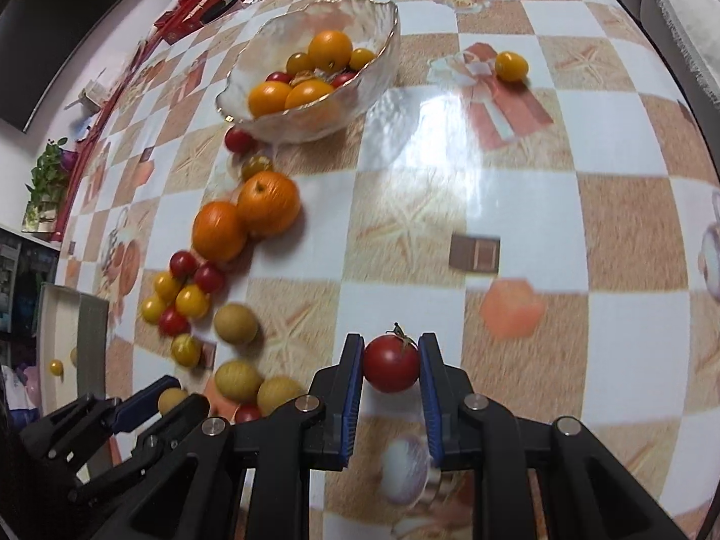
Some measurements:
Operator: How broad is the red cherry tomato near x=392, y=355 in m? Number only.
Robot: 0.021
Operator: How far into the scene is the red cherry tomato near x=392, y=355, counting from the camera in m? Number only.
Robot: 0.105
Operator: How far does the yellow cherry tomato near x=510, y=65 lie from the point of view of this shot in m? Number only.
Robot: 0.155
